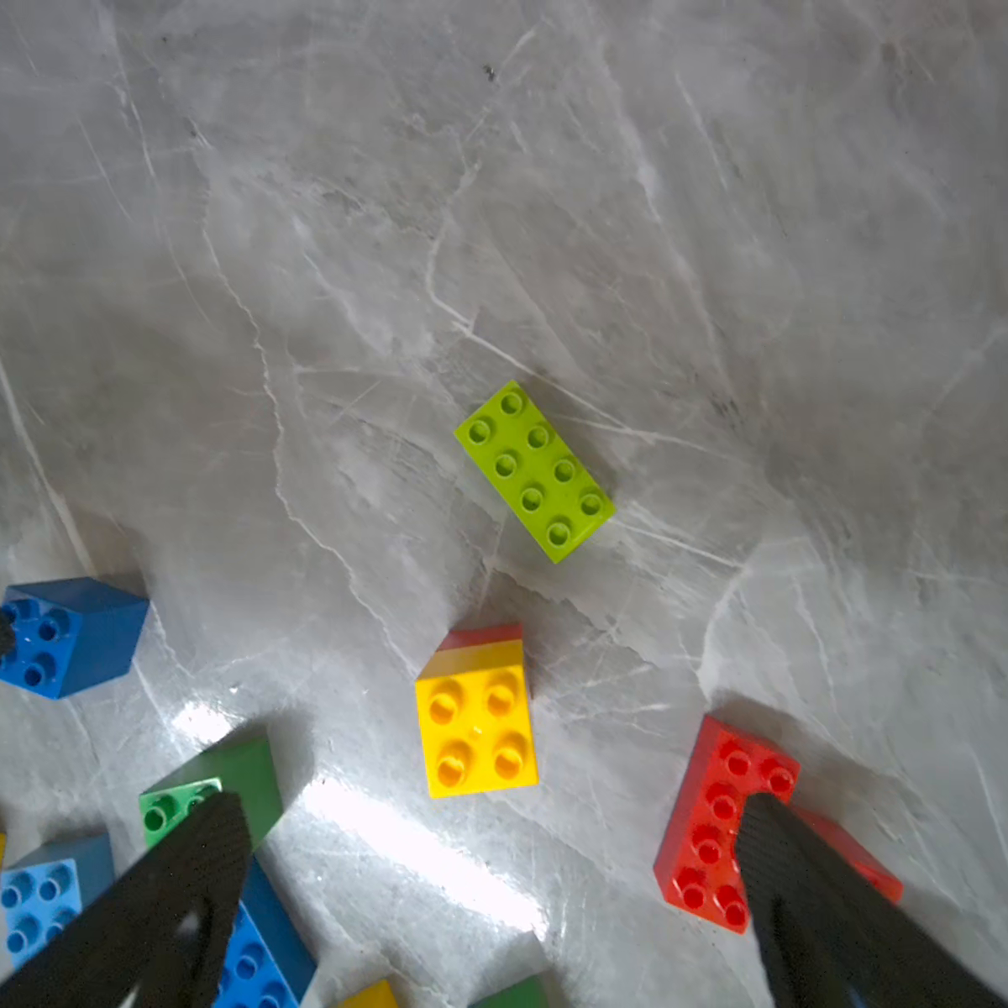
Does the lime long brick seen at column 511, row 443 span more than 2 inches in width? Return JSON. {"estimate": false}
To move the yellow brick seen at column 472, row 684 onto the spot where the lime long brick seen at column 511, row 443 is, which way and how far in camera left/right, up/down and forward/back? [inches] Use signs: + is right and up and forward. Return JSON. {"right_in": 0.5, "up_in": 2.7, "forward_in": 2.3}
